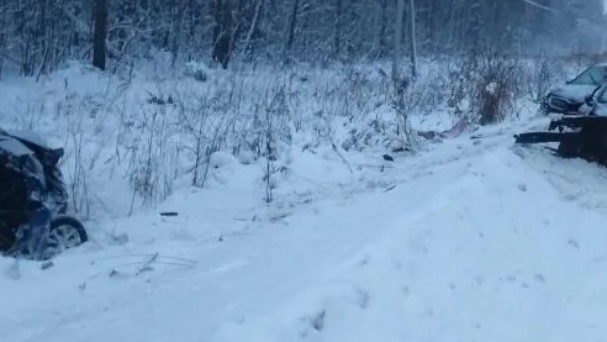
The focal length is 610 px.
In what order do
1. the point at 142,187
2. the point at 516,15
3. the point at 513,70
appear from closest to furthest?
the point at 142,187, the point at 513,70, the point at 516,15

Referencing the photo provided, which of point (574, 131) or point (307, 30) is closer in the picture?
point (574, 131)

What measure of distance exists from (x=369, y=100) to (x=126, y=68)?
749cm

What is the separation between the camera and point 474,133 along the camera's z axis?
1157cm

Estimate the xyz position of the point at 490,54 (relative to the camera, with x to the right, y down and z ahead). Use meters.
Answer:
(5.22, -3.25, 16.46)

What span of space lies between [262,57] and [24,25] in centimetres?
898

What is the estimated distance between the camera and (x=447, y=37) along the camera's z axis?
46.1 meters

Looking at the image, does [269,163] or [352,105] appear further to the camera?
[352,105]

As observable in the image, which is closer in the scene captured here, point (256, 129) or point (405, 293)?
point (405, 293)

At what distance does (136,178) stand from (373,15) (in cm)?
3447

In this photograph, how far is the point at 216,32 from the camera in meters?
22.6

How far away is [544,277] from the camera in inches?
188

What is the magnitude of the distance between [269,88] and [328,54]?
1501 cm

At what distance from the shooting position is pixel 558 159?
8.84m

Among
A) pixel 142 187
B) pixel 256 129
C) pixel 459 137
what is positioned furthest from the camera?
pixel 459 137

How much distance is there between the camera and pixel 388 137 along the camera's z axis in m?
9.87

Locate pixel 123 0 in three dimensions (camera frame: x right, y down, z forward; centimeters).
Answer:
(-661, -636, 2370)

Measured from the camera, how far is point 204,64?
19164mm

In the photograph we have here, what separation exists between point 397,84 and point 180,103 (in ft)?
18.9

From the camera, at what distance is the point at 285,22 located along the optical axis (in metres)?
28.6

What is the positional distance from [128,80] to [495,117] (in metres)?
8.36

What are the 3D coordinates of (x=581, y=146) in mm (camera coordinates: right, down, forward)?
(4303, -386, 8957)

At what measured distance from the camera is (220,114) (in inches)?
418
